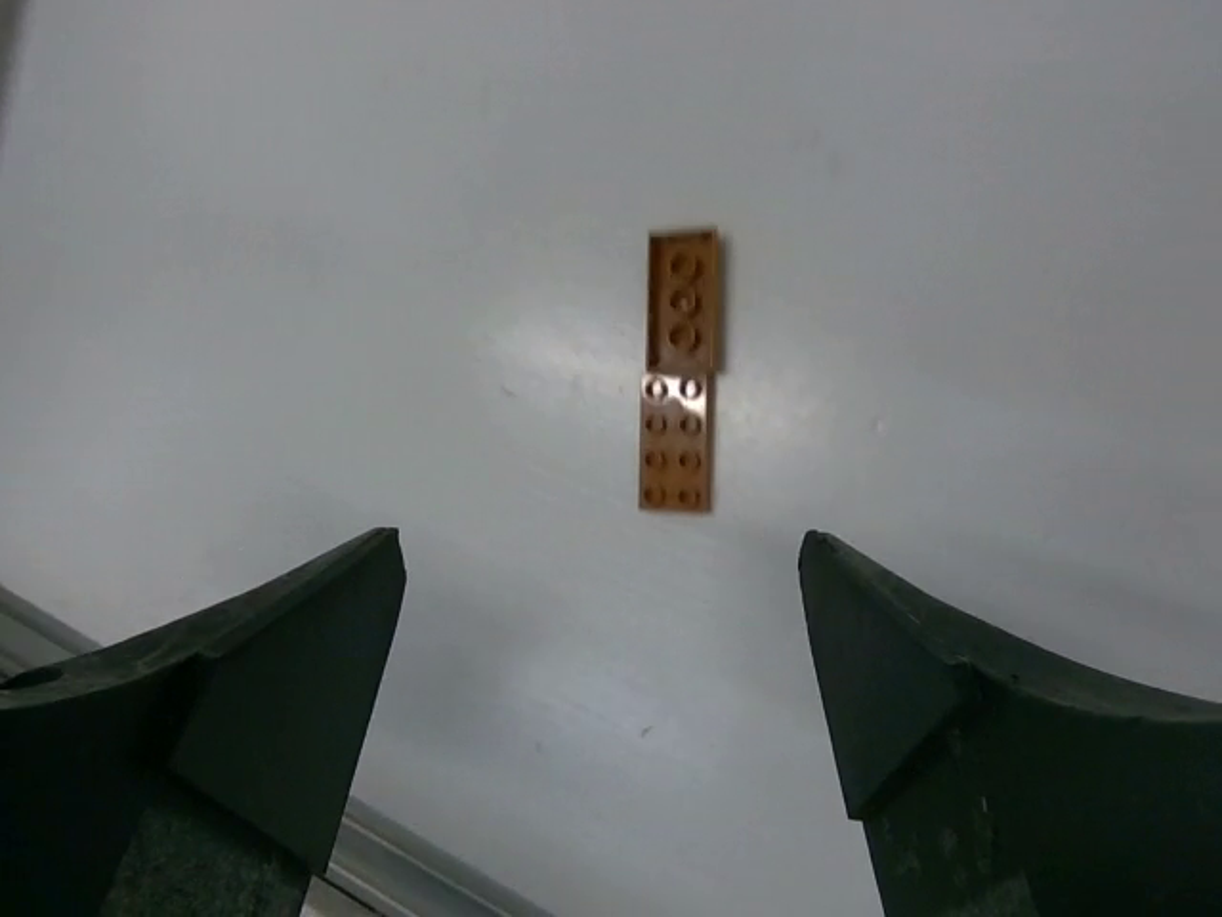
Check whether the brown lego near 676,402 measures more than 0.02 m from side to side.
Yep.

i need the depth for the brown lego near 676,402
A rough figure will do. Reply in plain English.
That's 0.34 m.

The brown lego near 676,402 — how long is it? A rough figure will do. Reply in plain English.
Roughly 0.06 m.

